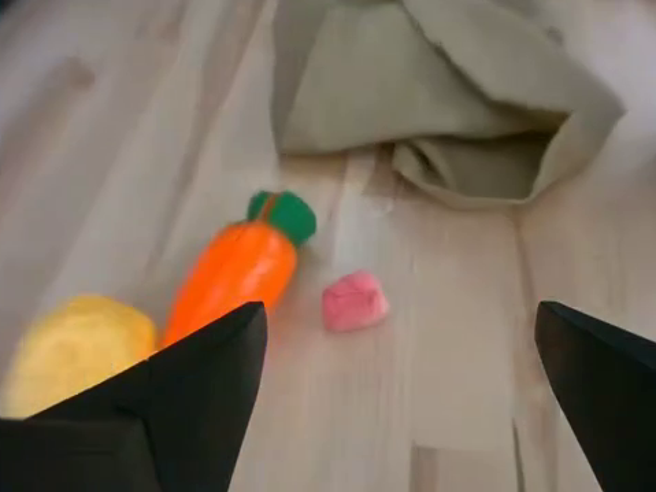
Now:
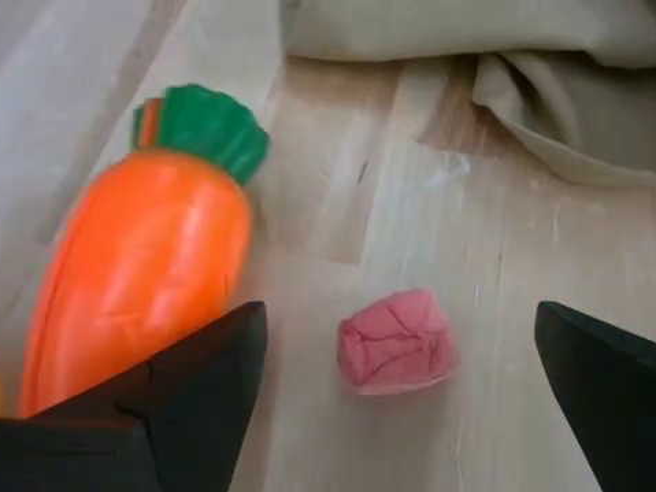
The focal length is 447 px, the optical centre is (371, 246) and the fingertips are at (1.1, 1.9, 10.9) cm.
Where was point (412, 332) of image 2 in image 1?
[359, 291]
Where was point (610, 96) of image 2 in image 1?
[471, 157]
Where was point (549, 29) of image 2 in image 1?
[430, 124]
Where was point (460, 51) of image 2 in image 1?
[381, 142]
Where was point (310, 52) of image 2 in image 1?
[294, 151]
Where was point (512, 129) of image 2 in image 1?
[416, 183]
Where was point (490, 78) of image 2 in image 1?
[401, 155]
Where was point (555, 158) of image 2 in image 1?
[443, 196]
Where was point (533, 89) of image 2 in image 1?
[427, 158]
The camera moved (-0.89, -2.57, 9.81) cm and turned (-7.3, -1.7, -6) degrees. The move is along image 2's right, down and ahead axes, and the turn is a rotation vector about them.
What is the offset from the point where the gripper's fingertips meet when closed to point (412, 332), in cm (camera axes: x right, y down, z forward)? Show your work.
Same point in image 1: (359, 291)
Lens distortion: small
Corrected for the turn = (359, 291) rotated by (7.3, 1.7, 6) degrees = (371, 233)
Shift in y = 233 - 332 = -99 px
Pixels from centre = 233 - 246 = -13 px
Depth = (focal length × move down - pixels from centre × move ahead) / shift = (447 × (-2.57) - (-13) × 9.81) / (-99) = (-1148.79 - (-127.53)) / (-99) = -1021.26 / (-99) = 10.3 cm
Right of the camera = (x - centre x) × depth / focal length = (412 - 371) × 10.3 / 447 = 0.9 cm
Down from the camera = (y - centre y) × depth / focal length = (332 - 246) × 10.3 / 447 = 2.0 cm
From the fingertips = (right, down, depth) - fingertips = (0.9, 2.0, 10.3) - (1.1, 1.9, 10.9) = (-0.2, 0.1, -0.6) cm
Between the fingers? yes
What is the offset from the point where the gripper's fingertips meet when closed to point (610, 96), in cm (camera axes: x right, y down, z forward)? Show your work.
Same point in image 1: (471, 157)
Lens distortion: small
Corrected for the turn = (471, 157) rotated by (7.3, 1.7, 6) degrees = (501, 107)
Shift in x = 501 - 610 = -109 px
Pixels from centre = 501 - 371 = 130 px
Depth = (focal length × move right - pixels from centre × move ahead) / shift = (447 × (-0.89) - 130 × 9.81) / (-109) = (-397.83 - 1275.3) / (-109) = -1673.13 / (-109) = 15.3 cm
Right of the camera = (x - centre x) × depth / focal length = (610 - 371) × 15.3 / 447 = 8.2 cm
Down from the camera = (y - centre y) × depth / focal length = (96 - 246) × 15.3 / 447 = -5.1 cm
From the fingertips = (right, down, depth) - fingertips = (8.2, -5.1, 15.3) - (1.1, 1.9, 10.9) = (7.1, -7.0, 4.4) cm
Between the fingers? no
